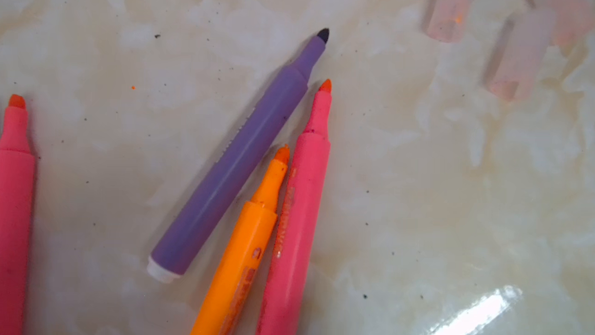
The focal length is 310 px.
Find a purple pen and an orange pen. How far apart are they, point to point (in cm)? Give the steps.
Purple pen: pixel (214, 194), depth ≈ 12.7 cm
Orange pen: pixel (232, 280), depth ≈ 12.0 cm
Gap across the image ≈ 3.2 cm
Depth gap = 12.7 − 12.0 = 0.7 cm
Distance = √(gap across the image² + depth gap²) = √(3.2² + 0.7²) = 3.3 cm
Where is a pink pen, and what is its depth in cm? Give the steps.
Pixel: (282, 299)
Edges: (275, 238), (311, 245)
Size in the image = √((311 − 275)² + (245 − 238)²) = 37 px
Actual size ≈ 1.4 cm
Depth = focal length × actual size / size in the image = 310 × 1.4 / 37 = 11.7 cm
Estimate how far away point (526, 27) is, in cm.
14.7
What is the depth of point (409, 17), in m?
0.151
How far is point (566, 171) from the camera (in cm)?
13.8
